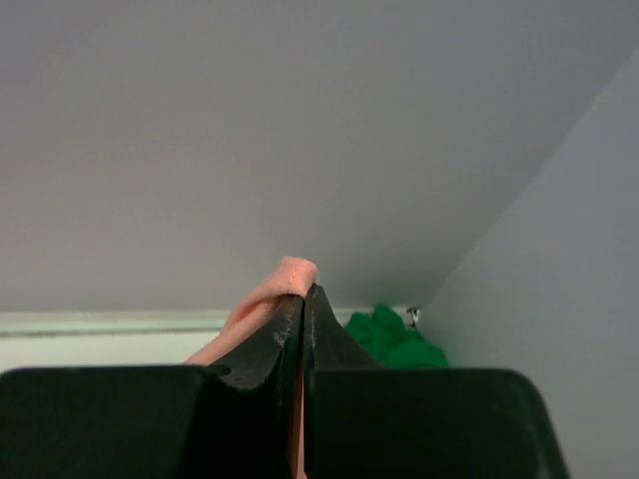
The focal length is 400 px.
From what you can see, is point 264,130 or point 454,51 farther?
point 264,130

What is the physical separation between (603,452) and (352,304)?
390 mm

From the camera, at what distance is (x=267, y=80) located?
1.062ft

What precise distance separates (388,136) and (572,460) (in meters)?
0.382

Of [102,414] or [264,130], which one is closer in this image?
[102,414]

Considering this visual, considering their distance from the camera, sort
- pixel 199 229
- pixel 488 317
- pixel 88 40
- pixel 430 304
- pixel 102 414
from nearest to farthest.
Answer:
pixel 102 414 < pixel 88 40 < pixel 199 229 < pixel 488 317 < pixel 430 304

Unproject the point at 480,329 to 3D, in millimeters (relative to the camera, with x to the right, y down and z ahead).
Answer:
(225, 124, 555)

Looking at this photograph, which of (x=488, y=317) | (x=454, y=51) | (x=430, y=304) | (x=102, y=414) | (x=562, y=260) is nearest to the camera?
(x=102, y=414)

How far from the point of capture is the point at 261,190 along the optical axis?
430 millimetres

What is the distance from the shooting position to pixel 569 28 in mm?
313

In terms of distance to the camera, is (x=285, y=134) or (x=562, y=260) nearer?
(x=285, y=134)

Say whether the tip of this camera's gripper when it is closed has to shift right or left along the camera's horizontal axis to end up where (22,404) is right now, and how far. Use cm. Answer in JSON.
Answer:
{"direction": "left", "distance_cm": 1.9}

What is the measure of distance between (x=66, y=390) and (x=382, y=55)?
33.4cm

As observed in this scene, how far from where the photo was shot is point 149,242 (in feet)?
1.582

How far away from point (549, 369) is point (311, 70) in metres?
0.398

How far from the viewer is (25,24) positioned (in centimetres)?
27.1

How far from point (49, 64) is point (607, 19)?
0.435 metres

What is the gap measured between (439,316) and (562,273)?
274mm

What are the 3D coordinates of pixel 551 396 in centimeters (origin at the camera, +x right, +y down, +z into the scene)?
(25.2, 16.9, 42.8)

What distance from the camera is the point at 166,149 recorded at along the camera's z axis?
37.0 cm

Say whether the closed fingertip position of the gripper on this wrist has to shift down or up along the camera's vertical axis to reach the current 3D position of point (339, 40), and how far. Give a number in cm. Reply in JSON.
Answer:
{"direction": "up", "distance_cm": 17.5}

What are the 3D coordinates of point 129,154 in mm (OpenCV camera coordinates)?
(-181, -83, 370)

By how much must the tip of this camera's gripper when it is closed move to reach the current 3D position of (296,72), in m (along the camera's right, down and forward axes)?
(-0.016, -0.158, 0.171)

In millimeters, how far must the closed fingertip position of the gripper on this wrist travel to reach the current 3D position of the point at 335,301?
526

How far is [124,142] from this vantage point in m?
0.359

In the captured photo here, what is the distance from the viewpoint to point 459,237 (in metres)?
0.546

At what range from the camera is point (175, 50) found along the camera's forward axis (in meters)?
0.296
